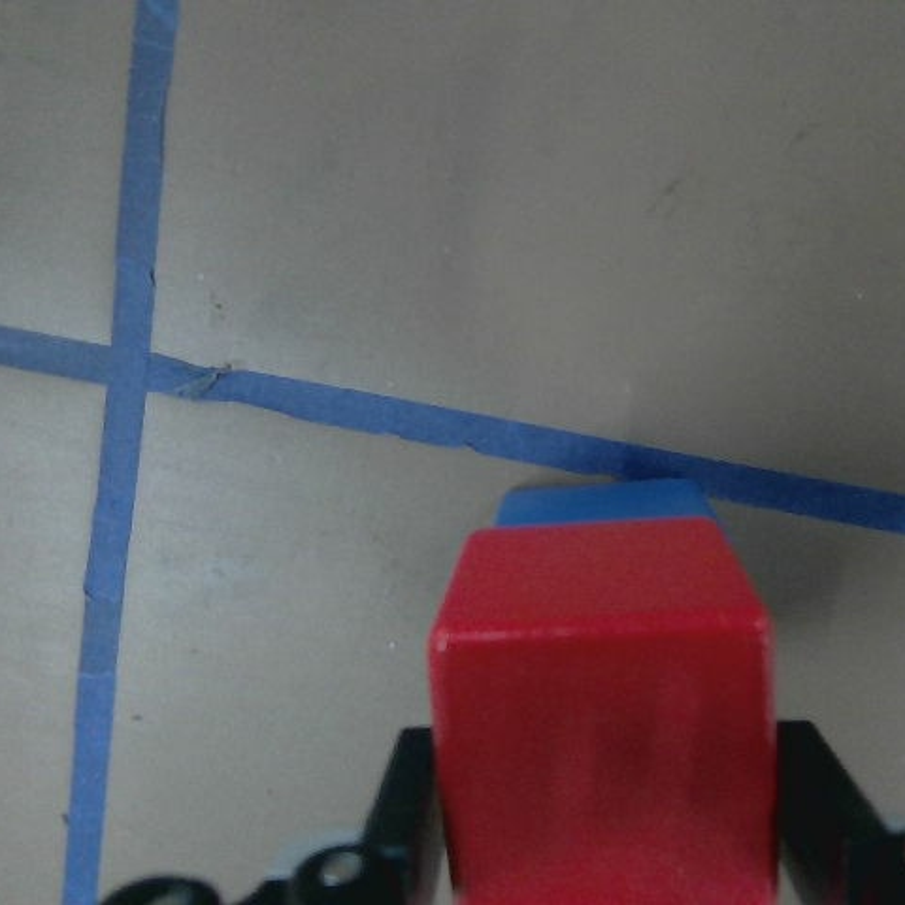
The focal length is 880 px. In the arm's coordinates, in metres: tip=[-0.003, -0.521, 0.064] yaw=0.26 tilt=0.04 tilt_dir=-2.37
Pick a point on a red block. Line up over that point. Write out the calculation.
Red block: pixel (604, 724)
Going straight down, the gripper lands at: (603, 768)
Error right in the picture ≈ 0.000 m
Error up in the picture ≈ 0.021 m
Picture right, in the arm's axes = (cos(yaw), sin(yaw)) = (cos(0.26), sin(0.26)) = (0.966, 0.257)
Picture up, in the arm's axes = (-sin(yaw), cos(yaw)) = (-0.257, 0.966)
Move = error right × picture right + error up × picture up = 0.000 × (0.966, 0.257) + 0.021 × (-0.257, 0.966) = (-0.005, 0.020) m
New position = tip + move = (-0.003, -0.521) + (-0.005, 0.020) = (-0.008, -0.501) m
Length of the move = √((-0.005)² + 0.020²) = 0.021 m
Lined up before the move (within 0.02 m)? 0.021 ≥ 0.02, so no
